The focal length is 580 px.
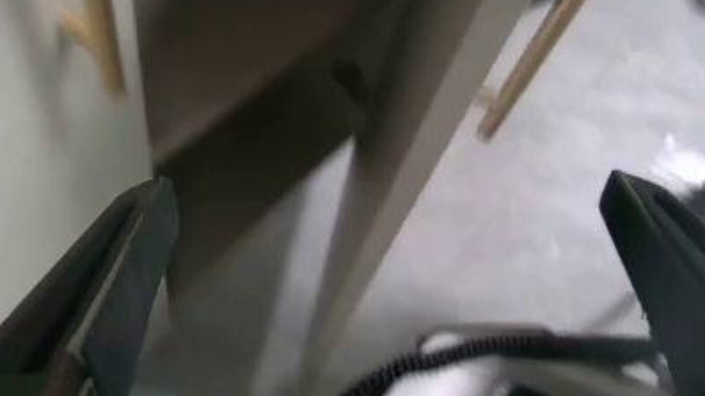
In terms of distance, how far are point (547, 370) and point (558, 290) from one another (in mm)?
267

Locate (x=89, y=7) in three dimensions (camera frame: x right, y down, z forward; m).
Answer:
(-0.126, -0.091, 0.279)

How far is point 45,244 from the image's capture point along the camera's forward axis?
15.93 inches

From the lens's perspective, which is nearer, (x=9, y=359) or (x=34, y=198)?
(x=9, y=359)

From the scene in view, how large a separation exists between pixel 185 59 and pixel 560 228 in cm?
74.4

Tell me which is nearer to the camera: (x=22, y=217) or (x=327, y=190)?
(x=22, y=217)

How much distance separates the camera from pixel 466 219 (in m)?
0.954

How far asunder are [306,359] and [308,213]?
22.5cm

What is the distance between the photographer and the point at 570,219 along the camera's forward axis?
1.041m

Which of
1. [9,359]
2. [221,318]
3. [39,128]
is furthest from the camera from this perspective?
[221,318]

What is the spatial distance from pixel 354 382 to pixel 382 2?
483mm

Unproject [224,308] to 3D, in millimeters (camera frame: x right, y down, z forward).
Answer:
(-166, 144, 750)

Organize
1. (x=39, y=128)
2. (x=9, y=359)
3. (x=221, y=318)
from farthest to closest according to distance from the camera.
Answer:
(x=221, y=318)
(x=39, y=128)
(x=9, y=359)

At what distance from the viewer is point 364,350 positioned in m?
0.788

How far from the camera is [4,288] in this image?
1.278 ft

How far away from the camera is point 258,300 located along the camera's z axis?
0.770m

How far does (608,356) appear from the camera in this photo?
725 mm

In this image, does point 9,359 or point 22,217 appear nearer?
point 9,359

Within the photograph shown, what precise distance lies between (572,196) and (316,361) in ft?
1.931

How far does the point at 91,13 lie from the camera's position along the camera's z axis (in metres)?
0.282

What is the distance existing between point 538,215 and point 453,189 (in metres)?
0.170

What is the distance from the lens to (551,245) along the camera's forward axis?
99.6 centimetres

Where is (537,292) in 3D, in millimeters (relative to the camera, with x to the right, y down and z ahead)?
(300, 153, 934)
